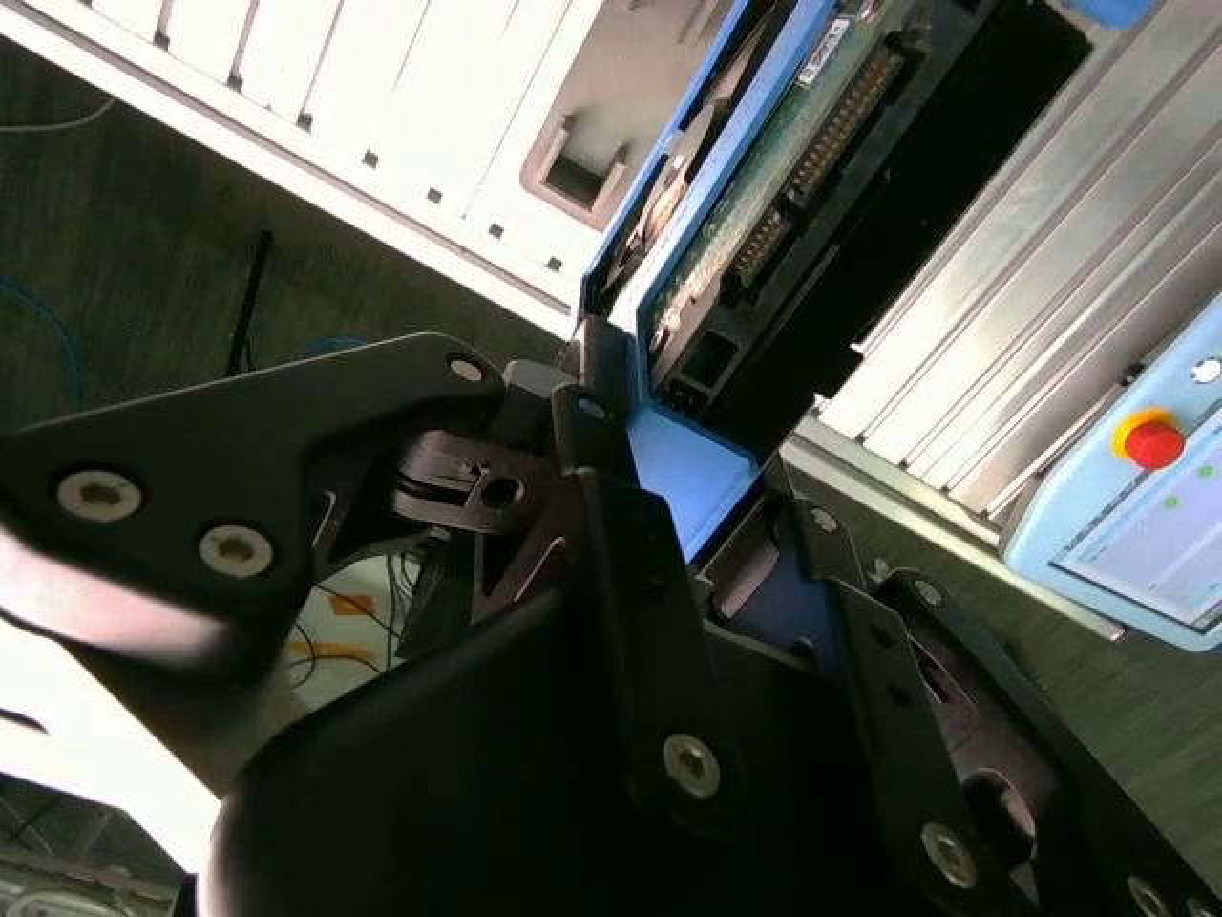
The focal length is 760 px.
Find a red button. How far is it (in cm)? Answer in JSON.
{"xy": [1152, 444], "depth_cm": 44.5}
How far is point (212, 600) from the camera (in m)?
0.06
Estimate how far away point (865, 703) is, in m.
0.09
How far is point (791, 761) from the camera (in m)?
0.08
